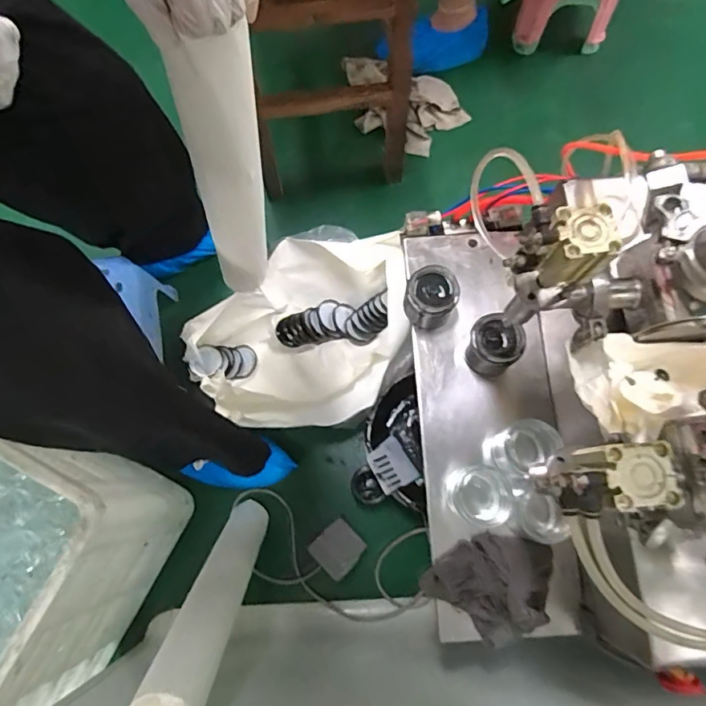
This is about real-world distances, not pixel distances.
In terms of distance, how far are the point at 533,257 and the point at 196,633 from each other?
0.553m

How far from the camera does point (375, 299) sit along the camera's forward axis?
957 millimetres

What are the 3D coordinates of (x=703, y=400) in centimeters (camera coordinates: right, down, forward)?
(27.2, 3.7, 38.2)

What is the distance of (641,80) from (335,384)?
159.3 cm

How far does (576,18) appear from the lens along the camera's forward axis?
3.686ft

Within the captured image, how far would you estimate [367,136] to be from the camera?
1.097 meters

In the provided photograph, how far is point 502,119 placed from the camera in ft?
3.768

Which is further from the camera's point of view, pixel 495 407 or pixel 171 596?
pixel 171 596

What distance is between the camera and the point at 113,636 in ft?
2.689

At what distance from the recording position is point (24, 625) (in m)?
0.535

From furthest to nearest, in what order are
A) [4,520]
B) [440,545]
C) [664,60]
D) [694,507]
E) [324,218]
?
[664,60]
[324,218]
[4,520]
[440,545]
[694,507]

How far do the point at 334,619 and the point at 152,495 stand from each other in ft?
1.235

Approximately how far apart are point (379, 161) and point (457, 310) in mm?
565

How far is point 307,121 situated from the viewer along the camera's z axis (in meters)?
1.048

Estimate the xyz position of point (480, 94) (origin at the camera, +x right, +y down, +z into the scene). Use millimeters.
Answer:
(303, -612, 1165)

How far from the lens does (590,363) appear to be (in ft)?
1.615

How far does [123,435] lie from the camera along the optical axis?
540 millimetres

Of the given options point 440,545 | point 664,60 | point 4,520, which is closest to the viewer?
point 440,545

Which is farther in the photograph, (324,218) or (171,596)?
(324,218)

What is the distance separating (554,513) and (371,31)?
3.703ft

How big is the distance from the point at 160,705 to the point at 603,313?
0.548 metres

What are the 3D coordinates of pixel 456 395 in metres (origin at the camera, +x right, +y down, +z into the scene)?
(0.134, 0.055, 0.641)

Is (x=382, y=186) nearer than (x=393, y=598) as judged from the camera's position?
No
